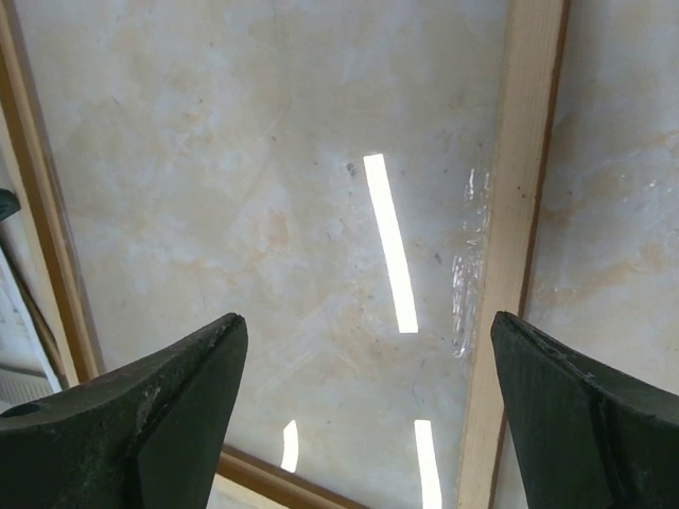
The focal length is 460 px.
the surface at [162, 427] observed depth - 93 millimetres.
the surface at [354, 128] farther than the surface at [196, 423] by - 95 millimetres.
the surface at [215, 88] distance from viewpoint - 236 millimetres.
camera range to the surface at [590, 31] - 147 millimetres.
